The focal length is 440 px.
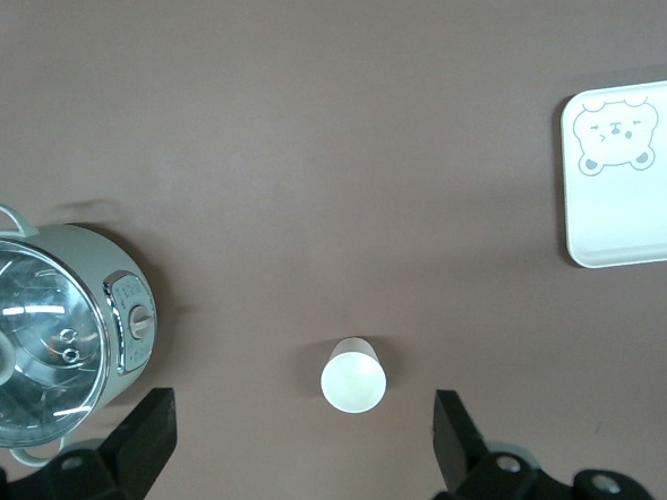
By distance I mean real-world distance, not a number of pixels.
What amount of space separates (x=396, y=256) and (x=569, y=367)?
0.28 meters

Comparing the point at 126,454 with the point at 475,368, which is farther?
the point at 475,368

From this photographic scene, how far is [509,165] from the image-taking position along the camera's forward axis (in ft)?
1.83

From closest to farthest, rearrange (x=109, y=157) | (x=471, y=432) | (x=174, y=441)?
(x=471, y=432), (x=174, y=441), (x=109, y=157)

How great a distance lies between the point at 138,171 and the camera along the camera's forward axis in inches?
22.79

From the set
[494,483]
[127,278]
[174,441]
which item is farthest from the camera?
[127,278]

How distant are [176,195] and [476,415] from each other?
1.663 ft

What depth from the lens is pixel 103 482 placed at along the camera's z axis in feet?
0.31

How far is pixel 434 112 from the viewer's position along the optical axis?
0.55 m

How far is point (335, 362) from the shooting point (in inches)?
20.25

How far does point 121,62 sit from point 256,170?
0.22m

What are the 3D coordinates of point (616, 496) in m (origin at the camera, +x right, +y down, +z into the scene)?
(0.059, 0.051, 0.091)

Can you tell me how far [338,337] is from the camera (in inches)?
23.60

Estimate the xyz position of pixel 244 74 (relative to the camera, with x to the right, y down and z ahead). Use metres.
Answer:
(-0.114, -0.224, 0.555)

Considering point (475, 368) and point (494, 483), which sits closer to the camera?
point (494, 483)

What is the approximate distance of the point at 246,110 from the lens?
561 mm

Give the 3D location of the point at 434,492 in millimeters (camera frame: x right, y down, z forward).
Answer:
(144, 347, 624)

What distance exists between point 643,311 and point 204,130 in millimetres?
623

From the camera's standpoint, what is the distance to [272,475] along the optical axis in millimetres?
632

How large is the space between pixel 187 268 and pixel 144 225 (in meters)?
0.08

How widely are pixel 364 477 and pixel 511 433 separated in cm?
21.6

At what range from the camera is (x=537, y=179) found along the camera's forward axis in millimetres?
557

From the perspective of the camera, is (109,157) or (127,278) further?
(109,157)
